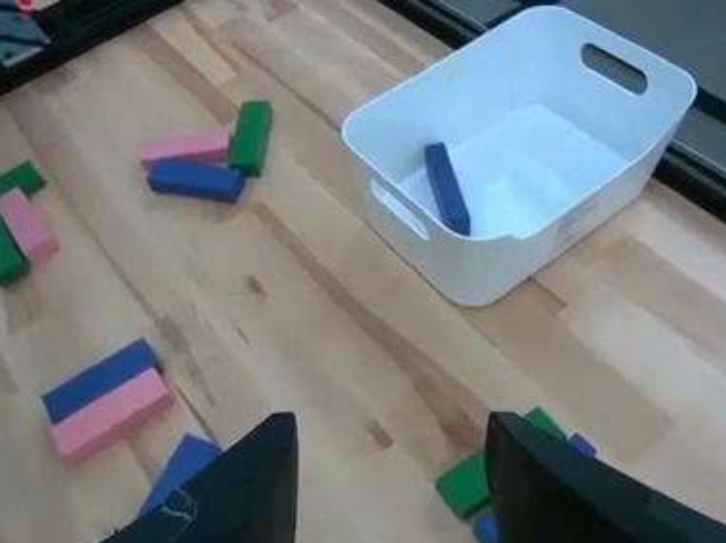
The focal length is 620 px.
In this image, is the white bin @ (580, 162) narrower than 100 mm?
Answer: no
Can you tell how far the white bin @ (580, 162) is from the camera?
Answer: 45.7 cm
